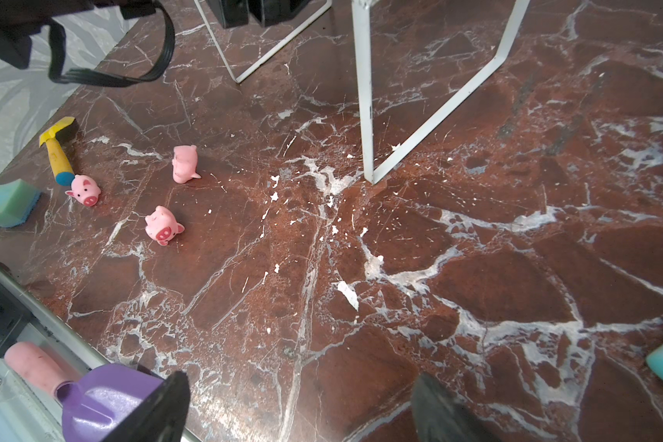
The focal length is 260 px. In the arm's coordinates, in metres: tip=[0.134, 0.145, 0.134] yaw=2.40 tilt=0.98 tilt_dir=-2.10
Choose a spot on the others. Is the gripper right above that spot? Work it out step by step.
Others: at (162, 224)
Where the gripper would land: (344, 382)
Offset right in the image ≈ -0.184 m
Offset up in the image ≈ 0.146 m
Image right, in the arm's axes = (cos(yaw), sin(yaw)) = (cos(2.40), sin(2.40)) = (-0.737, 0.675)
Image up, in the arm's axes = (-sin(yaw), cos(yaw)) = (-0.675, -0.737)
Move = offset right · image right + offset up · image up = -0.184 · (-0.737, 0.675) + 0.146 · (-0.675, -0.737) = (0.037, -0.232) m
Goal = tip + move = (0.134, 0.145) + (0.037, -0.232) = (0.171, -0.087) m
Distance to move = √(0.037² + (-0.232)²) = 0.235 m
Lined up (within 0.02 m)? 0.235 ≥ 0.02, so no
